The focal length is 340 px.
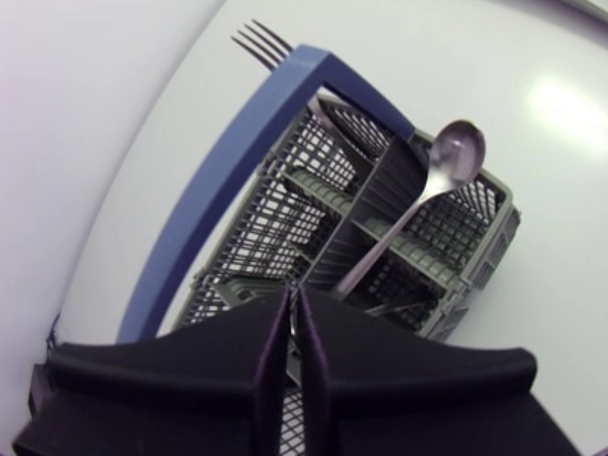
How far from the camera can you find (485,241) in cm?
15.0

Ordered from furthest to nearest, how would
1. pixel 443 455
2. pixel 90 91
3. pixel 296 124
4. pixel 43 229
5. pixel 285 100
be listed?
1. pixel 43 229
2. pixel 90 91
3. pixel 296 124
4. pixel 285 100
5. pixel 443 455

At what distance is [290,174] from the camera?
0.802 ft

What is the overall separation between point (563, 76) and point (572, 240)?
0.148m

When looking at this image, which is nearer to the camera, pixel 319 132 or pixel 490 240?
pixel 490 240

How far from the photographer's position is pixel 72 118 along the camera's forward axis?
49.5 cm

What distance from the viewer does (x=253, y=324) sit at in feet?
0.233

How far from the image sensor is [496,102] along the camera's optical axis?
25.9 cm

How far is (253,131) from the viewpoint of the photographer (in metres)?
0.109

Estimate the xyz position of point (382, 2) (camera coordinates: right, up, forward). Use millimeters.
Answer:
(98, 269, 341)

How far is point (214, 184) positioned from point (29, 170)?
61.7 centimetres

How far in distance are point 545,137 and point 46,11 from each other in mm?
677

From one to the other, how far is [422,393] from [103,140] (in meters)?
0.684

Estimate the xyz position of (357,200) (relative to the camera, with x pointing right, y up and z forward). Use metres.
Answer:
(0.029, 0.015, 0.188)

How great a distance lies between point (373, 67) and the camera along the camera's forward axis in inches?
13.16

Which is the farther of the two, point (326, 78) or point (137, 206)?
point (137, 206)

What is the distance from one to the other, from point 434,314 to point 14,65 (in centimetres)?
64.7

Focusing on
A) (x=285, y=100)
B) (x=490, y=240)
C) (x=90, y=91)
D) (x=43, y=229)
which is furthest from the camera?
(x=43, y=229)

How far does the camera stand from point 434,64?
297 mm

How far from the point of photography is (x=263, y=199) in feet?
0.808

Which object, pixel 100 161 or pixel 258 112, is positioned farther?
pixel 100 161

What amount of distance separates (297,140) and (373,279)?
5.15 inches

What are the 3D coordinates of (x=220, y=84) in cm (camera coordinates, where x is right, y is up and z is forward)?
(-12.5, 21.5, 47.3)
